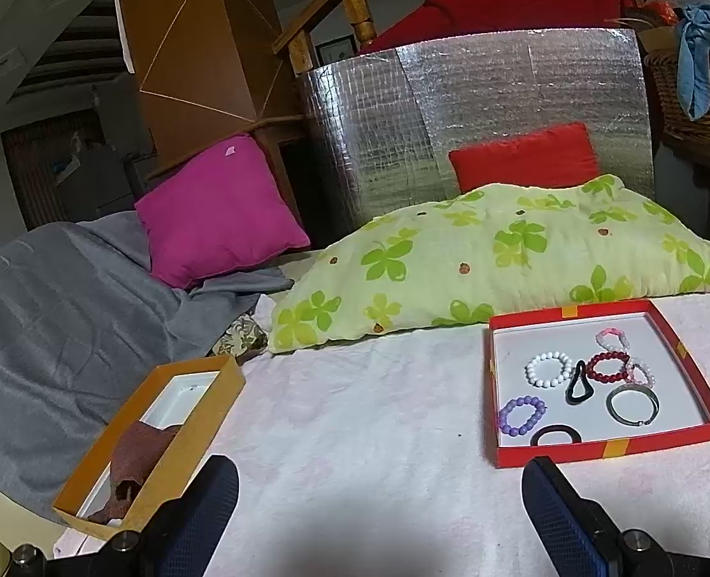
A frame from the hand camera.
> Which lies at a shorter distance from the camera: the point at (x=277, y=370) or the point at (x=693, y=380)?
the point at (x=693, y=380)
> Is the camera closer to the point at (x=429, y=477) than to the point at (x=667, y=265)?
yes
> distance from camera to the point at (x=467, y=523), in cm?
approximately 30.0 cm
